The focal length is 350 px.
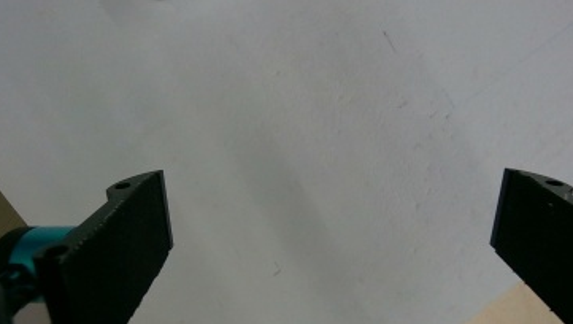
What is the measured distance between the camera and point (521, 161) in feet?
0.715

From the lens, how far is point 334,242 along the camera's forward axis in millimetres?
211

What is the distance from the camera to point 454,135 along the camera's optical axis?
0.214 meters

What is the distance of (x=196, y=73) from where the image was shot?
201 mm

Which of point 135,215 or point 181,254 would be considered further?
point 181,254

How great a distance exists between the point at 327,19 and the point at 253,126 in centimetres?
7.8

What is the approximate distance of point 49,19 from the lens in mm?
194

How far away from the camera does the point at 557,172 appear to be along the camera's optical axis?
8.66 inches

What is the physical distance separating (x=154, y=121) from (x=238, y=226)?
0.078m

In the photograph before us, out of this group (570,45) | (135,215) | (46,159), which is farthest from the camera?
(570,45)

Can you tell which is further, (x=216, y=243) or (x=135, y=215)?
(x=216, y=243)

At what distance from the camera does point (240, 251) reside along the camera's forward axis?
0.208 m

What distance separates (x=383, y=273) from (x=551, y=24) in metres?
0.192

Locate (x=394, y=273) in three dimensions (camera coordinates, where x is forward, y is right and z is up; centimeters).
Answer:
(21.5, 6.8, -7.0)

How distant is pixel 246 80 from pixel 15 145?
0.445 feet

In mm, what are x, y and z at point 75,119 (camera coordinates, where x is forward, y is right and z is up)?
(198, -120, 24)

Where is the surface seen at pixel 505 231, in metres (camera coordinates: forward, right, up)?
(0.093, 0.060, -0.019)

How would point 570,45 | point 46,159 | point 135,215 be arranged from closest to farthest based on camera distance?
point 135,215 < point 46,159 < point 570,45

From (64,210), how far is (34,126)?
0.050m

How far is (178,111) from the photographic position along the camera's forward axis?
0.662 ft

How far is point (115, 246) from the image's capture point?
0.074m

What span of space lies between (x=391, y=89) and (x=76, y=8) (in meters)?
0.188

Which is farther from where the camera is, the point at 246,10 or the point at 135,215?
the point at 246,10
